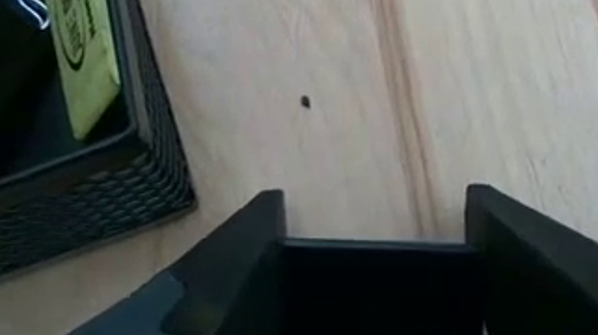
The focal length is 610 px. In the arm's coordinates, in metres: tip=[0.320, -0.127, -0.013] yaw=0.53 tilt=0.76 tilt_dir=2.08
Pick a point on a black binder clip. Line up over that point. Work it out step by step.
Black binder clip: pixel (380, 308)
Where the gripper would land: (369, 209)
Gap right in the image ≈ 0.001 m
Gap up in the image ≈ -0.018 m
Image right, in the arm's axes = (cos(yaw), sin(yaw)) = (cos(0.53), sin(0.53)) = (0.863, 0.506)
Image up, in the arm's axes = (-sin(yaw), cos(yaw)) = (-0.506, 0.863)
Move = gap right * image right + gap up * image up = 0.001 * (0.863, 0.506) + (-0.018) * (-0.506, 0.863) = (0.010, -0.015) m
Target = tip + move = (0.320, -0.127) + (0.010, -0.015) = (0.330, -0.142) m
Distance to move = sqrt(0.010^2 + (-0.015)^2) = 0.018 m
Lined up already (within 0.02 m)? 0.018 < 0.02, so yes
